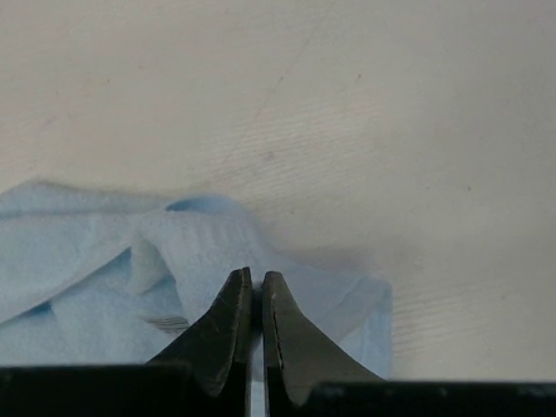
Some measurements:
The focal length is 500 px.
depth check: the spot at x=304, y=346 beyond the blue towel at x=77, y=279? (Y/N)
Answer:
N
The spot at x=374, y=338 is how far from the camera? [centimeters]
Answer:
It's roughly 30.0 centimeters from the lens.
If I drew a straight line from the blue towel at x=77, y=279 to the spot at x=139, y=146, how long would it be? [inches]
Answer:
My estimate is 3.6 inches.
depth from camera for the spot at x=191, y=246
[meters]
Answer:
Around 0.274 meters.
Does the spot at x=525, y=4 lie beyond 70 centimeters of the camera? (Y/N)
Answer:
N
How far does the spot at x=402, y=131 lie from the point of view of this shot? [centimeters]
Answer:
Roughly 31.4 centimeters.
